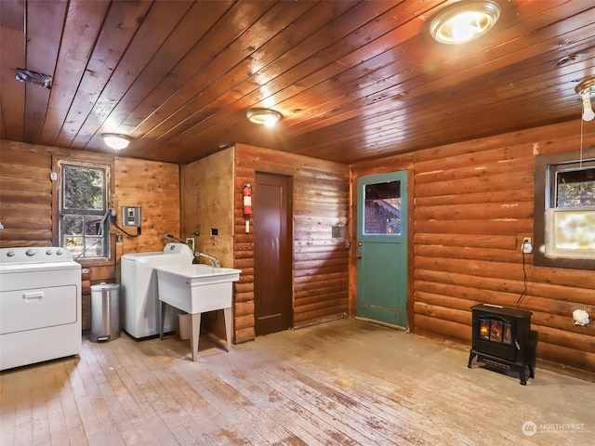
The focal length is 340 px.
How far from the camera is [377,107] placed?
264cm

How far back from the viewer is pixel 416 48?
1769 mm

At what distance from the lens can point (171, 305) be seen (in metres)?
3.66

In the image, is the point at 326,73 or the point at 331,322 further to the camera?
the point at 331,322

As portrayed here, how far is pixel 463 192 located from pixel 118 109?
11.4 ft

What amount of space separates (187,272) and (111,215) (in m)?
1.41

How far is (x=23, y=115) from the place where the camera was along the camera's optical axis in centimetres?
287

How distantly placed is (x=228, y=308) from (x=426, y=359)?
2062 mm

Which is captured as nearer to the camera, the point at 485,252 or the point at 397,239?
the point at 485,252

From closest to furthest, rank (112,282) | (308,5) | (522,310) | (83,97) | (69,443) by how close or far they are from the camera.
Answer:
(308,5)
(69,443)
(83,97)
(522,310)
(112,282)

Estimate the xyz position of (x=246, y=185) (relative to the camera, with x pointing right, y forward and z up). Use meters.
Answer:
(-0.58, 3.83, 0.43)

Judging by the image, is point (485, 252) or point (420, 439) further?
point (485, 252)

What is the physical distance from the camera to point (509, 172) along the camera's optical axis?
339 cm

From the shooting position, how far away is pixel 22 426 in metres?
2.16

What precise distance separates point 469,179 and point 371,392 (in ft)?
8.06

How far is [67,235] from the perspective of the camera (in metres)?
4.09

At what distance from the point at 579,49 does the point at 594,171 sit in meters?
1.70

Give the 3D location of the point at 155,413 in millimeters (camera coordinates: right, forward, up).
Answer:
(-974, 2312, -1312)

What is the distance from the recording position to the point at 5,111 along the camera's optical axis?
2.75 meters

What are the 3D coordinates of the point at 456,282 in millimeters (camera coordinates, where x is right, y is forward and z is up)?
(1797, 3795, -676)

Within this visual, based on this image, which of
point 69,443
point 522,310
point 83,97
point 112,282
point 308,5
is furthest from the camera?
point 112,282

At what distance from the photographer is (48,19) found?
1.55m

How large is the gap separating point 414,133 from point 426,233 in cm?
131
